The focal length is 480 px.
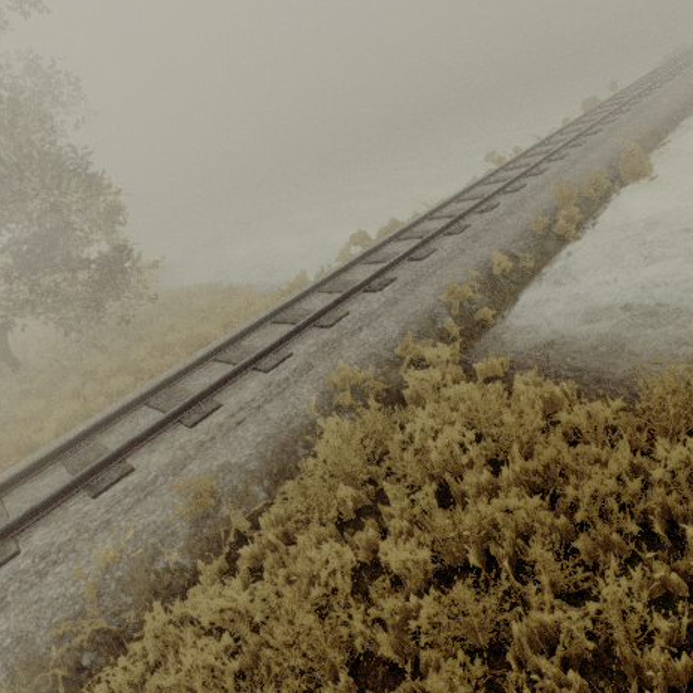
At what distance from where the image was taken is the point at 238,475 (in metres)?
6.16

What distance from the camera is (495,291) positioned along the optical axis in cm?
849

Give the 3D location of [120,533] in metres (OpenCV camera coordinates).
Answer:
(-2.56, 2.13, 5.97)

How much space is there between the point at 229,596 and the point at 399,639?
1.64m

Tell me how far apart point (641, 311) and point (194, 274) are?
22.2 metres

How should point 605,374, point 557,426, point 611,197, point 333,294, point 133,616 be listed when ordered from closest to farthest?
point 557,426 < point 133,616 < point 605,374 < point 333,294 < point 611,197

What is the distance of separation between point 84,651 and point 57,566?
127 cm

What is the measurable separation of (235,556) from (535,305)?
19.5ft

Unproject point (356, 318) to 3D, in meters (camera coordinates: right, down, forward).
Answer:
(0.20, -0.52, 8.65)

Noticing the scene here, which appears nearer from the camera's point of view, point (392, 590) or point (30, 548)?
point (392, 590)

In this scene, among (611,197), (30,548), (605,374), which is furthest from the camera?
(611,197)

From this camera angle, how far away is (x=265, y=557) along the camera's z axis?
17.6 feet

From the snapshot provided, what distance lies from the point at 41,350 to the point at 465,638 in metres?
19.3

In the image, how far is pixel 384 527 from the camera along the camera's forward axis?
5.04m

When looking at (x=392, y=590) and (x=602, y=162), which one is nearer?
(x=392, y=590)

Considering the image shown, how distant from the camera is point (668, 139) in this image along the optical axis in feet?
45.3

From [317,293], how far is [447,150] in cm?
3077

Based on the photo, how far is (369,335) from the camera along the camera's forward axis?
8092 mm

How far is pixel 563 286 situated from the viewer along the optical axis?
8.25 metres

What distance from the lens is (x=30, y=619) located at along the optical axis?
210 inches

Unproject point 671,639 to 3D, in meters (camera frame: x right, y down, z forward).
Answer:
(2.10, 1.89, 3.00)

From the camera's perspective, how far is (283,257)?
20.6 meters

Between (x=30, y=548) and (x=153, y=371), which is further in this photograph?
(x=153, y=371)
